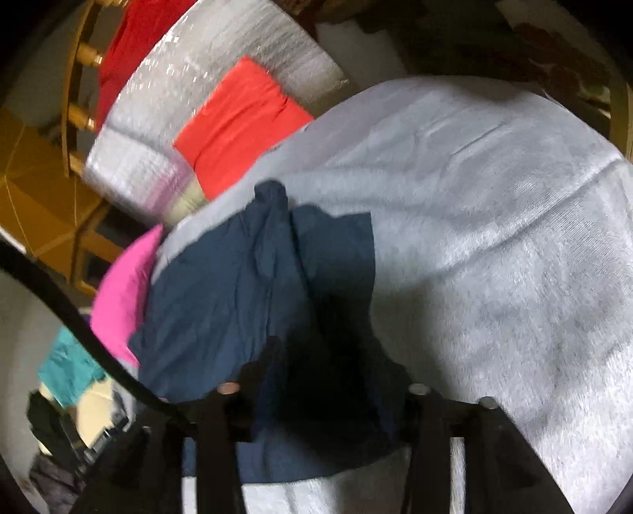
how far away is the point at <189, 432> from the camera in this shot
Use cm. 6.4
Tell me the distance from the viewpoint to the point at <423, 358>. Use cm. 15.0
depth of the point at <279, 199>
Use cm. 25.5
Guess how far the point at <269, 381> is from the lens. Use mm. 90
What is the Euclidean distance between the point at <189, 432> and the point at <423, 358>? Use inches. 5.7
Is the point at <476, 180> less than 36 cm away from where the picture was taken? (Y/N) Y
